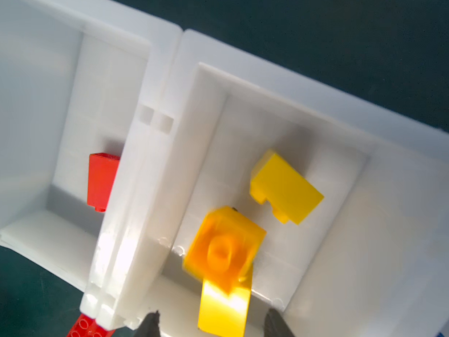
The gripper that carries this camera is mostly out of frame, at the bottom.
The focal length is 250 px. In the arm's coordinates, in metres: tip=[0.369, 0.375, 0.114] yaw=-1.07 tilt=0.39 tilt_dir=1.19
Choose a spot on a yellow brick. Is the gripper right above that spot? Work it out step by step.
Yellow brick: pixel (224, 248)
Spot straight below the gripper: (226, 261)
Offset right in the picture: about -0.001 m
Offset up in the picture: about 0.007 m
Picture right, in the arm's axes = (cos(yaw), sin(yaw)) = (cos(-1.07), sin(-1.07)) = (0.480, -0.877)
Picture up, in the arm's axes = (-sin(yaw), cos(yaw)) = (0.877, 0.480)
Move = offset right * picture right + offset up * picture up = -0.001 * (0.480, -0.877) + 0.007 * (0.877, 0.480) = (0.006, 0.004) m
New position = tip + move = (0.369, 0.375) + (0.006, 0.004) = (0.375, 0.379) m
Distance to move = sqrt(0.006^2 + 0.004^2) = 0.007 m
Lined up (within 0.02 m)? 0.007 < 0.02, so yes
